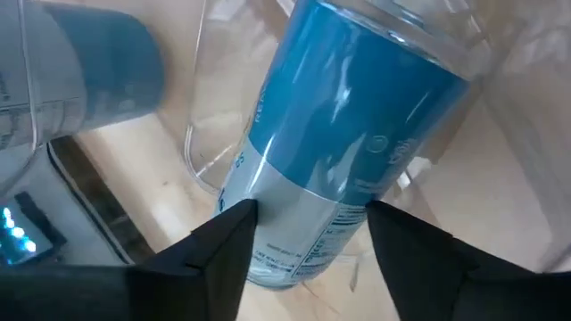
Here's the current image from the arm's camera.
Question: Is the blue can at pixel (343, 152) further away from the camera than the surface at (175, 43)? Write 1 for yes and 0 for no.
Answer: 0

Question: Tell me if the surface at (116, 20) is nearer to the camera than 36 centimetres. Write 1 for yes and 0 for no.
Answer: 1

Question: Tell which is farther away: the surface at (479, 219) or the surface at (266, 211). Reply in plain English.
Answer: When the surface at (479, 219) and the surface at (266, 211) are compared by camera distance, the farther is the surface at (479, 219).

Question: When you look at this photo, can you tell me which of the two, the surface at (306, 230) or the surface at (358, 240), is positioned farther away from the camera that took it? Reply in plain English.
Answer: For the surface at (306, 230) versus the surface at (358, 240), the deeper object is the surface at (358, 240).

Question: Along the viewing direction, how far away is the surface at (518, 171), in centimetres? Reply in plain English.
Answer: The surface at (518, 171) lies at roughly 12.5 centimetres from the camera.

